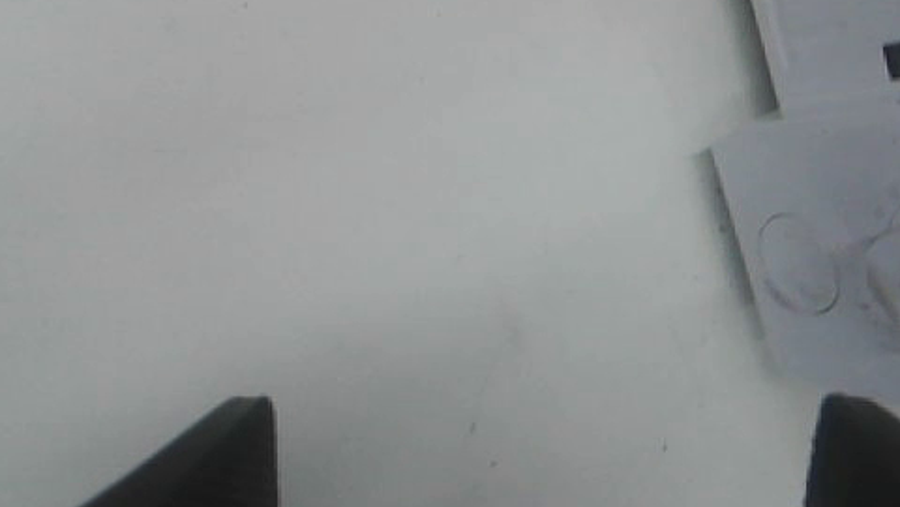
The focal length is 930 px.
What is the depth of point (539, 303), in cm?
32.8
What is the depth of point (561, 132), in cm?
33.2
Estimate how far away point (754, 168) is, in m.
0.320
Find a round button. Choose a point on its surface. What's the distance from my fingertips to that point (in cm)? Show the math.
Where the fingertips would meet: pixel (548, 465), depth ≈ 12.0 cm
Round button: pixel (799, 267), depth ≈ 31.7 cm
Forward = object depth - fingertip depth = 31.7 - 12.0 = 19.7 cm
Right of the fingertips ≈ 8.5 cm
Down from the fingertips ≈ -1.6 cm
Distance = √(forward² + right² + down²) = √(19.7² + 8.5² + (-1.6)²) = 21.5 cm
